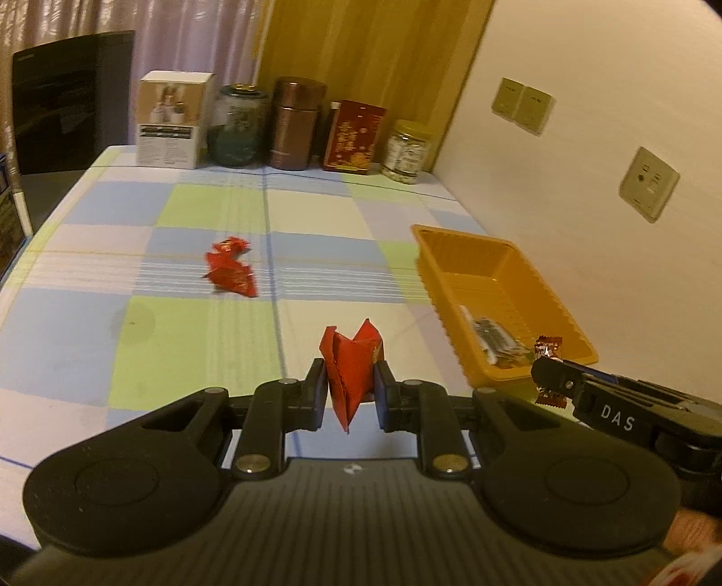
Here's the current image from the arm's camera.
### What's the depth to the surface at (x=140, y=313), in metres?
0.322 m

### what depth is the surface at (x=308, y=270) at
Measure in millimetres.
457 mm

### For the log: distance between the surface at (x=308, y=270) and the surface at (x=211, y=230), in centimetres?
16.1 cm

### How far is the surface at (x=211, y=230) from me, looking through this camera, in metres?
0.468 m

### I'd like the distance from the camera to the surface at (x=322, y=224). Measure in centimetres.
55.4 cm

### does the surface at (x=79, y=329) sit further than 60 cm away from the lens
nope

